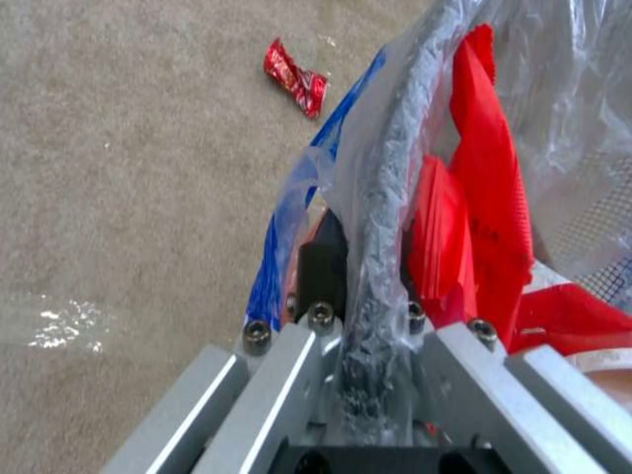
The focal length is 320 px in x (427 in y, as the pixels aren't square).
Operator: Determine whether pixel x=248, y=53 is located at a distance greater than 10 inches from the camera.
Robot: Yes.
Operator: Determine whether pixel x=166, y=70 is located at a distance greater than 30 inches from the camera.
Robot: No.
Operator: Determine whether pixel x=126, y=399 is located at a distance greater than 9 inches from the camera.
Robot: Yes.
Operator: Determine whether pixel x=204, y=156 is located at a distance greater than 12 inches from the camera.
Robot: Yes.
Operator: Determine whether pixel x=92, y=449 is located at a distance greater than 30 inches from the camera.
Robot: No.
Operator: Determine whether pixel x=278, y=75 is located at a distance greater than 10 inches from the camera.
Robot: Yes.
